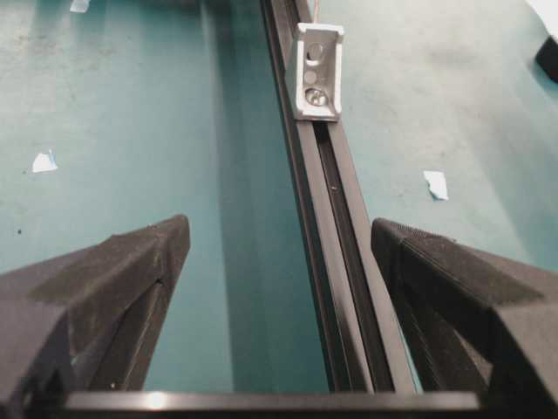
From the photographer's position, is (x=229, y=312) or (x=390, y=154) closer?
(x=229, y=312)

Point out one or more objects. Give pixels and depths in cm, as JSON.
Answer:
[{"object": "long black slotted aluminium rail", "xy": [336, 228], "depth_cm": 19.2}, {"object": "fitting", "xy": [317, 59], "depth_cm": 23.1}]

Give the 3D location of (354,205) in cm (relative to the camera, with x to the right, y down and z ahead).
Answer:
(3.0, 0.0, 19.9)

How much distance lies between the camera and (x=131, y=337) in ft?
0.429

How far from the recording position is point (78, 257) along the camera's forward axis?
0.117 meters

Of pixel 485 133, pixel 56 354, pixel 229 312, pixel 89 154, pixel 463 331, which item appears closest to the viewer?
pixel 56 354

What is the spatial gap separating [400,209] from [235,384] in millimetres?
114

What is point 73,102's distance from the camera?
259 millimetres

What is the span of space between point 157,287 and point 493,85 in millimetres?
268

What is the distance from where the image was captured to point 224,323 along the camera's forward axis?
20.0 cm

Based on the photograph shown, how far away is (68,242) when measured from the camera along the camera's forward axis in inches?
8.27

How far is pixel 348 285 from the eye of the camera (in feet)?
0.580

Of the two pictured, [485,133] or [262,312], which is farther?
[485,133]

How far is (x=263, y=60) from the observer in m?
0.306

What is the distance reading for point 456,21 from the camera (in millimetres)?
376

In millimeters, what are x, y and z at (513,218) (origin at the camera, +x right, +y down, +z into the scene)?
(115, 6, 262)

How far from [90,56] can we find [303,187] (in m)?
0.146
